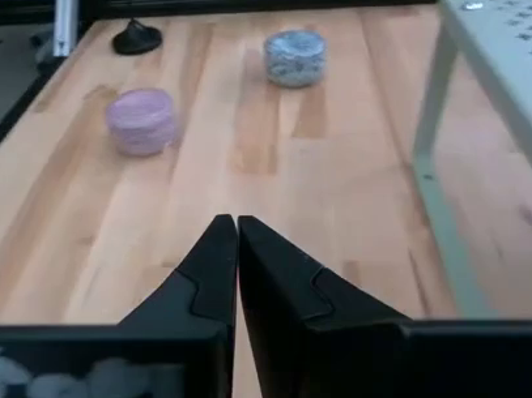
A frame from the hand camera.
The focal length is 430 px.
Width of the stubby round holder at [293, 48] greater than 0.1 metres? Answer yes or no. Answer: no
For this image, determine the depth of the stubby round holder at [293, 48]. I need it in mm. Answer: 421
